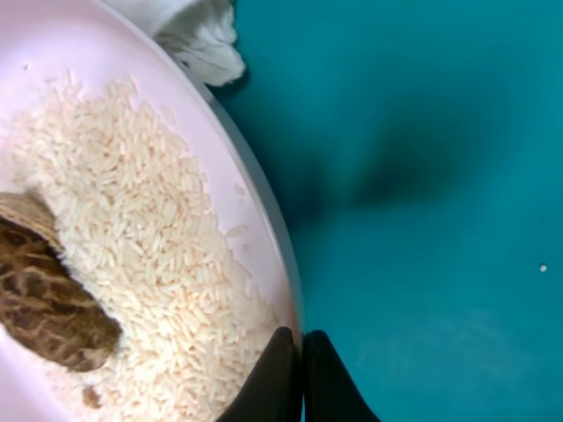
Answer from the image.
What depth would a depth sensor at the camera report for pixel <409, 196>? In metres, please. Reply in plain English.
As far as I can tell, pixel <409, 196> is 0.126m from the camera.
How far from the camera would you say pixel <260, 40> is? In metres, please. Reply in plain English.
The camera sees pixel <260, 40> at a depth of 0.129m.
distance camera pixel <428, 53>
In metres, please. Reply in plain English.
From the viewpoint of this photo, pixel <428, 53> is 0.115m away.
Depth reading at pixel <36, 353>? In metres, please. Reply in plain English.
From the lens, pixel <36, 353> is about 0.138m away.
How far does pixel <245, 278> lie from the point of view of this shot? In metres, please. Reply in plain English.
Pixel <245, 278> appears at a camera distance of 0.109m.
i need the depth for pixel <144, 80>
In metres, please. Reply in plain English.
From the viewpoint of this photo, pixel <144, 80> is 0.114m away.
